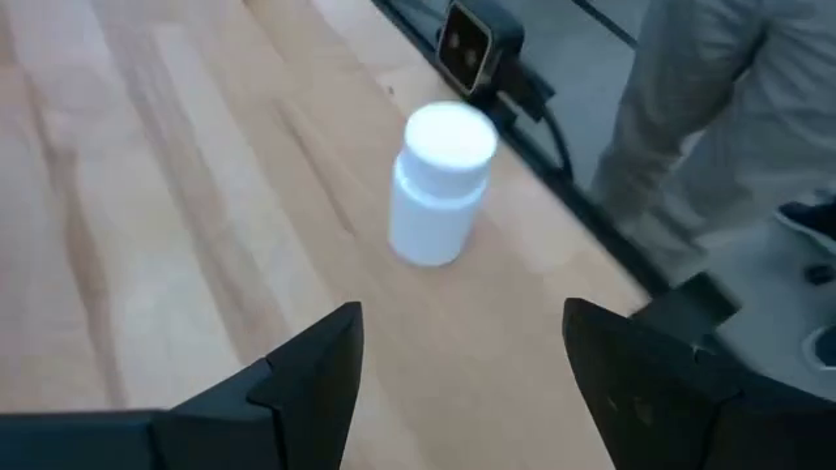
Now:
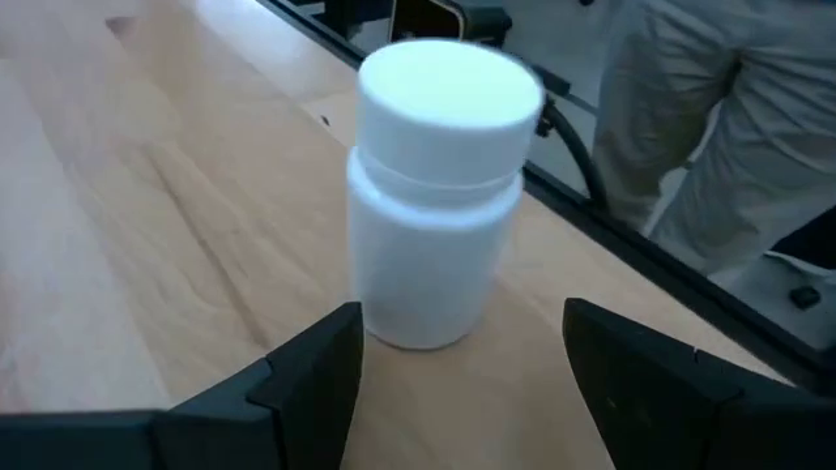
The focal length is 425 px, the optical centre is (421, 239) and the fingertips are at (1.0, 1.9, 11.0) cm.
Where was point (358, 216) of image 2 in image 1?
[396, 192]
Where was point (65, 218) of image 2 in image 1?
[237, 146]
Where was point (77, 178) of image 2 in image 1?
[238, 119]
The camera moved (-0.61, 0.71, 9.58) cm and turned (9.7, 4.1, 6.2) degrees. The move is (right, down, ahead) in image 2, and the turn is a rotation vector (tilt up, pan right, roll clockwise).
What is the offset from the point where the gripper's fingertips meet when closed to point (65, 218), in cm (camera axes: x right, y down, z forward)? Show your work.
In image 1: (237, 146)
Lens distortion: small
Corrected for the turn = (237, 146) rotated by (-9.7, -4.1, -6.2) degrees = (198, 240)
Parallax in x = 198 - 65 = 133 px
Pixels from centre = 198 - 421 = -223 px
Depth = (focal length * move right - pixels from centre * move ahead) / parallax = (425 * (-0.61) - (-223) * 9.58) / 133 = (-259.25 - (-2136.34)) / 133 = 1877.09 / 133 = 14.1 cm
Right of the camera ≈ -12.0 cm
Down from the camera ≈ -0.7 cm
From the fingertips = (right, down, depth) - fingertips = (-12.0, -0.7, 14.1) - (1.0, 1.9, 11.0) = (-13.0, -2.6, 3.1) cm
Would the fingertips close on that exact spot? no
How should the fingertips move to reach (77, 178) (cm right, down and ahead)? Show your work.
In image 1: (238, 119)
Lens distortion: small
Corrected for the turn = (238, 119) rotated by (-9.7, -4.1, -6.2) degrees = (199, 213)
Parallax in x = 199 - 77 = 122 px
Pixels from centre = 199 - 421 = -222 px
Depth = (focal length * move right - pixels from centre * move ahead) / parallax = (425 * (-0.61) - (-222) * 9.58) / 122 = (-259.25 - (-2126.76)) / 122 = 1867.51 / 122 = 15.3 cm
Right of the camera ≈ -12.6 cm
Down from the camera ≈ -2.2 cm
From the fingertips = (right, down, depth) - fingertips = (-12.6, -2.2, 15.3) - (1.0, 1.9, 11.0) = (-13.6, -4.1, 4.3) cm
Would the fingertips close on that exact spot? no
